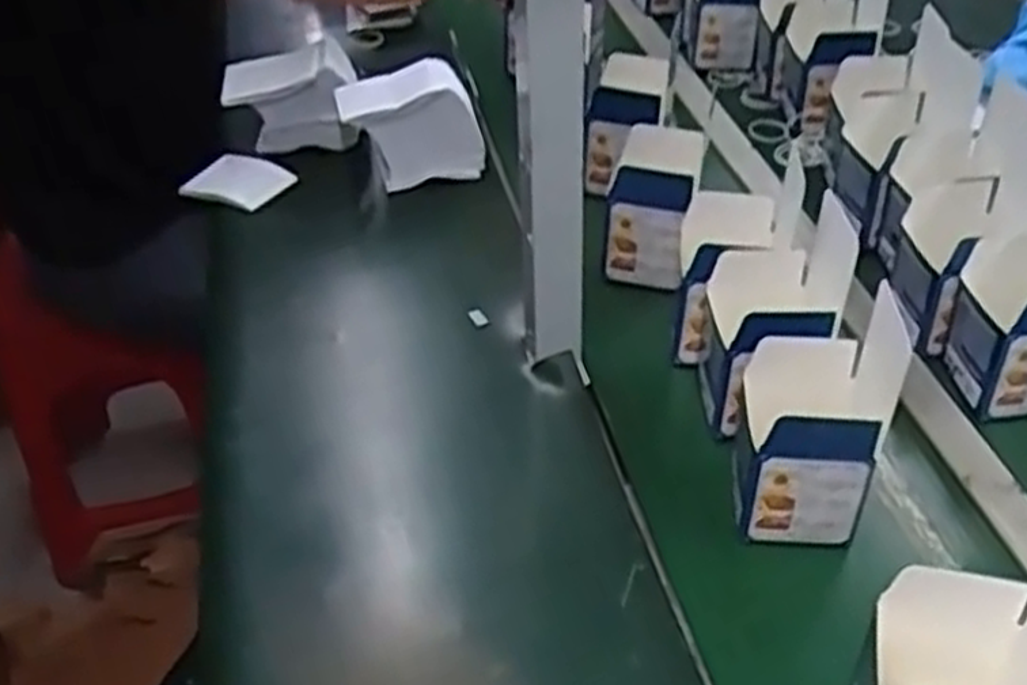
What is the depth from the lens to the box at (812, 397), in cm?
73.5
